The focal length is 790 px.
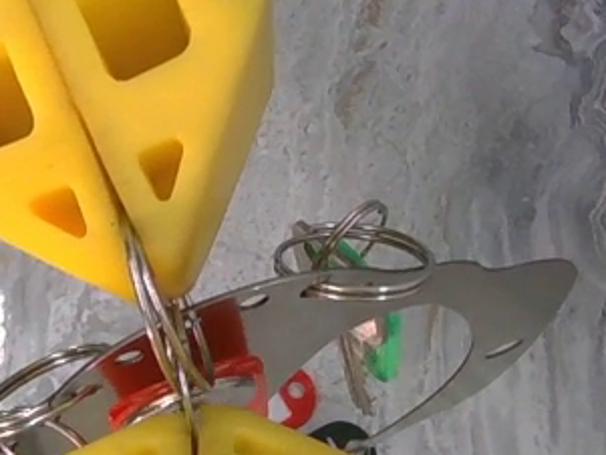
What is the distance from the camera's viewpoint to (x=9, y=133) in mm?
91

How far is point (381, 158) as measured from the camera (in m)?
0.32

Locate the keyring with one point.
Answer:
(164, 319)

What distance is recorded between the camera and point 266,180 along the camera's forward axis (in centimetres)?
31.2

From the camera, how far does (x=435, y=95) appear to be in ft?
1.09

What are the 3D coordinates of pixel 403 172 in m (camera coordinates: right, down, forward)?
(0.038, -0.022, 0.316)

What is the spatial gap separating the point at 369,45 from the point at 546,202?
0.10 meters

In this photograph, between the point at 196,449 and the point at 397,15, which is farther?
the point at 397,15

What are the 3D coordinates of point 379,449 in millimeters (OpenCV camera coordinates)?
(24, 71, 269)

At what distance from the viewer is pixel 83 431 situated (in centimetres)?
12.0

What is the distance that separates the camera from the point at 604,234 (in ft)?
1.00

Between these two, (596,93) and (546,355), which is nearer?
(546,355)

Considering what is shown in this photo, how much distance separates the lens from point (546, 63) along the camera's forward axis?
33.9cm

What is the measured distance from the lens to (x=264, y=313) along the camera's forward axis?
0.420 ft

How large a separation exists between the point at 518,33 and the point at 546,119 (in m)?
0.04

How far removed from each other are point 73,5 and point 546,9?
0.31m

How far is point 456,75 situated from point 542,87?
0.03 metres

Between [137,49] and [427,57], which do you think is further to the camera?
[427,57]
